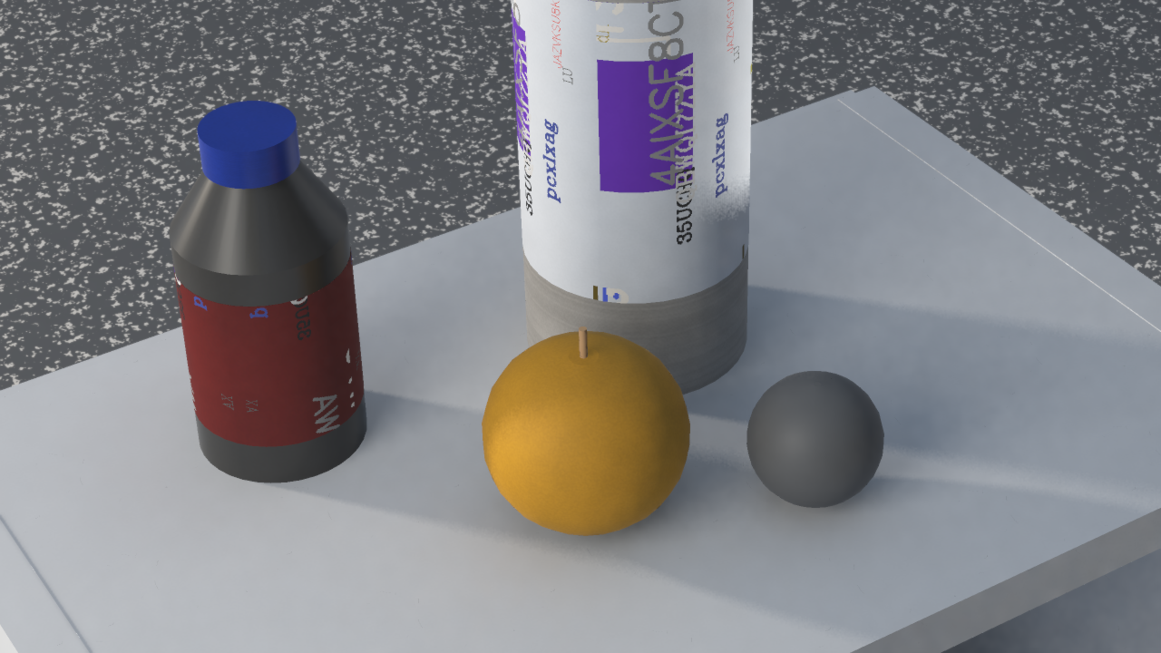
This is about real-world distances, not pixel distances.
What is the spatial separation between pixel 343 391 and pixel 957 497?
0.198 metres

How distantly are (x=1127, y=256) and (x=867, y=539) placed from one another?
4.136ft

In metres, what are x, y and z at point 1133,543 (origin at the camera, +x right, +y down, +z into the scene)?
(0.174, 0.068, 0.794)

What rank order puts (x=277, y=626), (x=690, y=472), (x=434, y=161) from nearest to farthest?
1. (x=277, y=626)
2. (x=690, y=472)
3. (x=434, y=161)

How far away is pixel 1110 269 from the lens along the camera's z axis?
2.944 ft

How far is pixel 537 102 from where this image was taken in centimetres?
79.3

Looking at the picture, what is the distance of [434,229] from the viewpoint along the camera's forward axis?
2.047m

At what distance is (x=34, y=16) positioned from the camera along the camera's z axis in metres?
2.352

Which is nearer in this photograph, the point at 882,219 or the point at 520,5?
the point at 520,5

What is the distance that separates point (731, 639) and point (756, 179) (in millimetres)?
253

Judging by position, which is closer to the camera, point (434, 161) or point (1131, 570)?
point (1131, 570)

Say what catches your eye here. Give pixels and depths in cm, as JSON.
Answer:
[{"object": "ball", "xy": [814, 439], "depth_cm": 76.9}]

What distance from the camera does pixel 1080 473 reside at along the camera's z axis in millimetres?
807

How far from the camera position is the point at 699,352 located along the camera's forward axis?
83.9cm

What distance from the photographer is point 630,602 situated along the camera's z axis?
763 millimetres

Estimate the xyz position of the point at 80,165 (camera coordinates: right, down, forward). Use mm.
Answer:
(-423, -136, 2139)

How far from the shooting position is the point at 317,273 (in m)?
0.775

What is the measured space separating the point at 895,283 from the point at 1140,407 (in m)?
0.104
